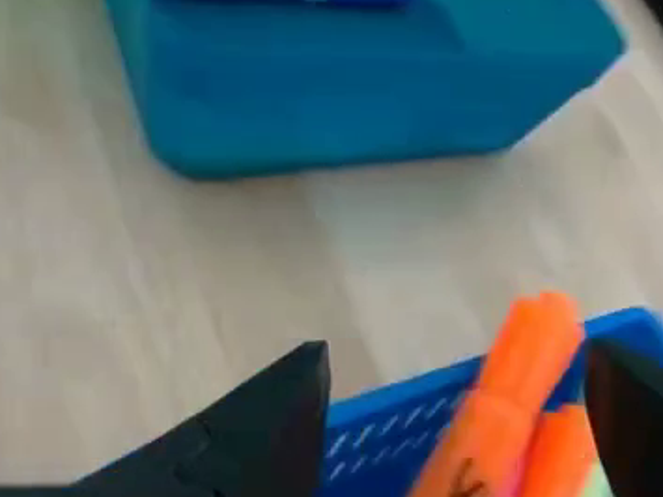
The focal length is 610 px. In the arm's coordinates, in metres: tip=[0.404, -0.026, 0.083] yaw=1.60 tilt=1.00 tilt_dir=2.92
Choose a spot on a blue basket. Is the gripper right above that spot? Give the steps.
Blue basket: pixel (387, 423)
Spot straight below the gripper: (386, 419)
Error right in the image ≈ 0.002 m
Error up in the image ≈ 0.001 m
Image right, in the arm's axes = (cos(yaw), sin(yaw)) = (cos(1.60), sin(1.60)) = (-0.029, 1.000)
Image up, in the arm's axes = (-sin(yaw), cos(yaw)) = (-1.000, -0.029)
Move = error right × image right + error up × image up = 0.002 × (-0.029, 1.000) + 0.001 × (-1.000, -0.029) = (-0.001, 0.002) m
Goal = tip + move = (0.404, -0.026) + (-0.001, 0.002) = (0.403, -0.024) m
Length of the move = √((-0.001)² + 0.002²) = 0.002 m
Lined up (within 0.02 m)? 0.002 < 0.02, so yes
